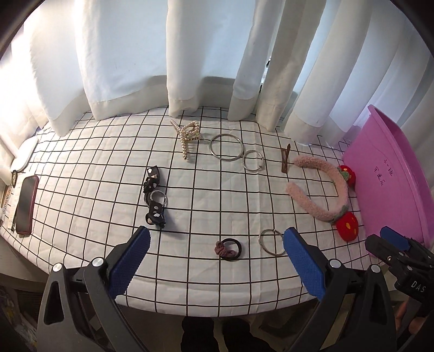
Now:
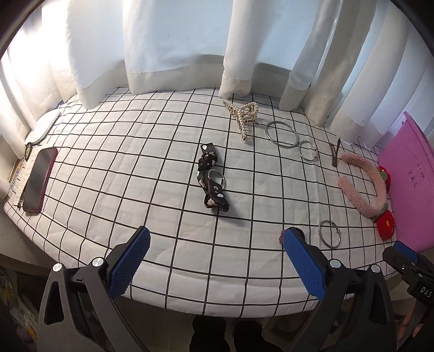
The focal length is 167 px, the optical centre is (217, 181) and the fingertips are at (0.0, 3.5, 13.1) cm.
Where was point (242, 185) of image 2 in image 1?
[182, 202]
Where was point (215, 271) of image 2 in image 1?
[160, 276]
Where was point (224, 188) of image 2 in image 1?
[166, 206]
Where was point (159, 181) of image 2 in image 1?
[115, 203]
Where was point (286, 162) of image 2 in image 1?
[227, 175]
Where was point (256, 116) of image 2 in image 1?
[199, 133]
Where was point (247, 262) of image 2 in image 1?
[187, 269]
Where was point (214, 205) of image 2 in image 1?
[153, 223]
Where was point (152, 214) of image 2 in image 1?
[112, 232]
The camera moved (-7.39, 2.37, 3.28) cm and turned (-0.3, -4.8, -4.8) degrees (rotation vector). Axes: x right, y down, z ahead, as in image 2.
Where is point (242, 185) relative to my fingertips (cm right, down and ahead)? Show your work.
Same point in image 1: (182, 202)
Lens distortion: small
Corrected for the turn = (182, 202) rotated by (0.3, 4.8, 4.8) degrees = (195, 198)
Shift in x = 195 - 242 = -47 px
Pixels from centre = 195 - 217 = -22 px
Depth = (focal length * move right - pixels from centre * move ahead) / shift = (167 * (-7.39) - (-22) * 3.28) / (-47) = (-1234.13 - (-72.16)) / (-47) = -1161.97 / (-47) = 24.7 cm
Right of the camera = (x - centre x) * depth / focal length = (242 - 217) * 24.7 / 167 = 3.7 cm
Down from the camera = (y - centre y) * depth / focal length = (185 - 181) * 24.7 / 167 = 0.6 cm
Offset = (right, down, depth) - fingertips = (3.7, 0.6, 24.7) - (0.0, 3.5, 13.1) = (3.7, -2.9, 11.6) cm
If I closed now, would that point be between the fingertips? no
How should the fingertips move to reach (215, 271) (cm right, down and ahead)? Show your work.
Same point in image 1: (160, 276)
Lens distortion: too large to triangulate
Depth by eye: about 17.8 cm
Right of the camera: about -0.2 cm
Down from the camera: about 10.8 cm
Offset = (right, down, depth) - fingertips = (-0.2, 10.8, 17.8) - (0.0, 3.5, 13.1) = (-0.2, 7.3, 4.7) cm
If I closed now, would that point be between the fingertips? no
